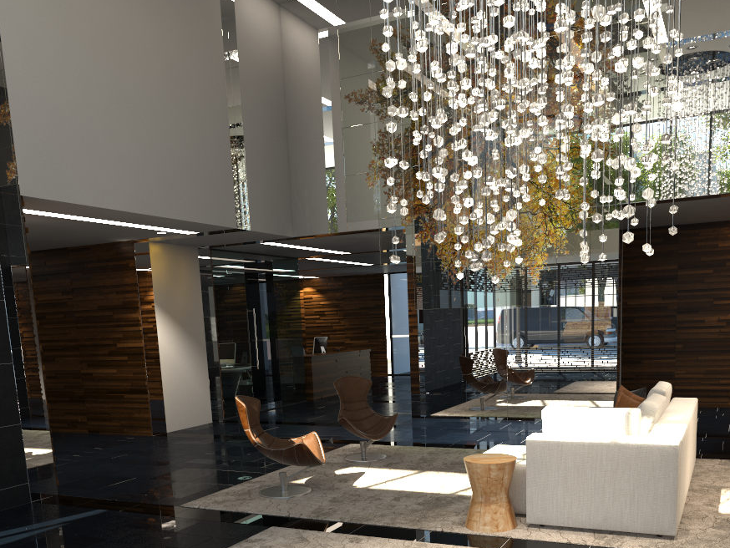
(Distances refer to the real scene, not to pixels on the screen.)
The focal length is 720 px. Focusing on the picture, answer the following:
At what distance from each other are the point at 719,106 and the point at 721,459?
13.0ft

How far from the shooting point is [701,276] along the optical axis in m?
11.2

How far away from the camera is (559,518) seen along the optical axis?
192 inches

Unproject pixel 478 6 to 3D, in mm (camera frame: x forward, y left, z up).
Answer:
(8943, -1273, 2890)

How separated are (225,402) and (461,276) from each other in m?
9.03

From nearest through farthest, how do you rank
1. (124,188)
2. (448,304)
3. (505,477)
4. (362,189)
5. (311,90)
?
(505,477), (124,188), (448,304), (362,189), (311,90)

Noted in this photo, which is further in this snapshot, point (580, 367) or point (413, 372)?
point (413, 372)

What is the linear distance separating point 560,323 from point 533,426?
138cm

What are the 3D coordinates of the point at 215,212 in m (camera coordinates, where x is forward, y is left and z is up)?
(9.50, 1.86, 0.72)

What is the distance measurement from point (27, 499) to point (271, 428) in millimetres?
4581

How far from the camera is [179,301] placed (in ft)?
37.3

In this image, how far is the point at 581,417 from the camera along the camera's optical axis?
200 inches

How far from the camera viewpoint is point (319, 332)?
68.9 ft

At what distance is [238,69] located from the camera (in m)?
10.2

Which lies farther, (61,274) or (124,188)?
(61,274)

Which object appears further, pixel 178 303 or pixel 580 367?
pixel 178 303

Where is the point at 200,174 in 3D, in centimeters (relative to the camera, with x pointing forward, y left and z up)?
(931, 199, 115)

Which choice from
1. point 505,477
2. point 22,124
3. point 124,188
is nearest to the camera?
point 505,477

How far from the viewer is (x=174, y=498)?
6.46 metres

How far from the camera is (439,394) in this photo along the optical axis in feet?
32.5

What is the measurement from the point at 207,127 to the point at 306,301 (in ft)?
39.1

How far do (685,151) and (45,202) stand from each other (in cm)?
690

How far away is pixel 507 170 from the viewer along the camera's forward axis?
3.11 m
